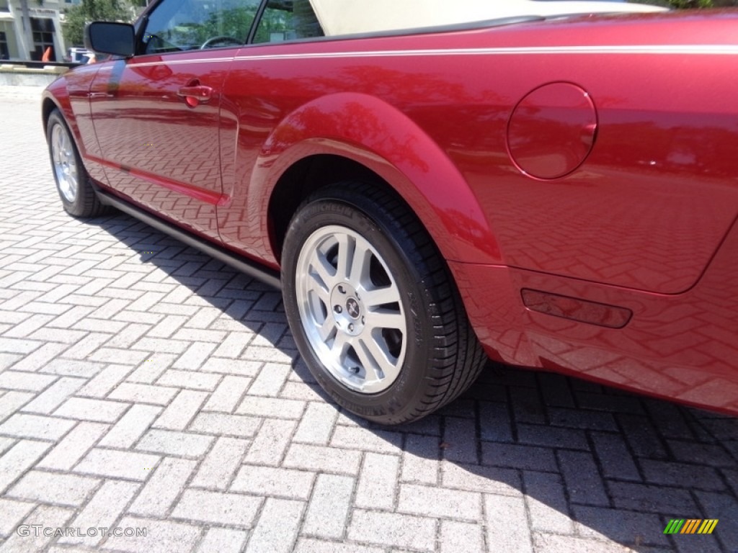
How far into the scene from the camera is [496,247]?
160 centimetres

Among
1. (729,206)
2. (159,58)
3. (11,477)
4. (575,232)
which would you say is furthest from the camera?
(159,58)

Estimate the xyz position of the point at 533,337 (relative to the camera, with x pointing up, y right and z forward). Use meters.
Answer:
(-0.17, 0.47, 1.64)

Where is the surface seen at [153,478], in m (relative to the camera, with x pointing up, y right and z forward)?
(-0.69, -0.73, 1.95)

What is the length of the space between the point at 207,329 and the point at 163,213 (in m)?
0.80

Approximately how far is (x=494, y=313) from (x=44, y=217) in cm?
458

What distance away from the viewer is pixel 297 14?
238 cm

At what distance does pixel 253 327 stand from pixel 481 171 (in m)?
1.78

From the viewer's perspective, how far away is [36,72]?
19.3 m

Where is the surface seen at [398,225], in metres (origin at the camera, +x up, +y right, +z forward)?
(0.16, 0.10, 1.85)

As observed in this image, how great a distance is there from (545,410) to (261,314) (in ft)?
5.13

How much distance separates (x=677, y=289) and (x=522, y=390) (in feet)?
3.88

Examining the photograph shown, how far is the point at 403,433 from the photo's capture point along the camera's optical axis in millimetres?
2193

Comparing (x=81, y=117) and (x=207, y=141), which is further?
(x=81, y=117)

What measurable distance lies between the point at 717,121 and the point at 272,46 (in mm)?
1670

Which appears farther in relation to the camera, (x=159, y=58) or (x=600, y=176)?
(x=159, y=58)

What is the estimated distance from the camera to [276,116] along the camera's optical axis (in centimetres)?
217

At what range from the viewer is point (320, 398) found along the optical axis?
2.40 metres

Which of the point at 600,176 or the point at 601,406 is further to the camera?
the point at 601,406

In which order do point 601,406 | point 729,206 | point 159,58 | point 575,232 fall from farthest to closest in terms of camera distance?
point 159,58 > point 601,406 > point 575,232 > point 729,206

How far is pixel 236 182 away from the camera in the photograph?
2.50 m

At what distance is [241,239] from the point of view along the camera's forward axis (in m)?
2.63

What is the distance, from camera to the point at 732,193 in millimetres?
1201
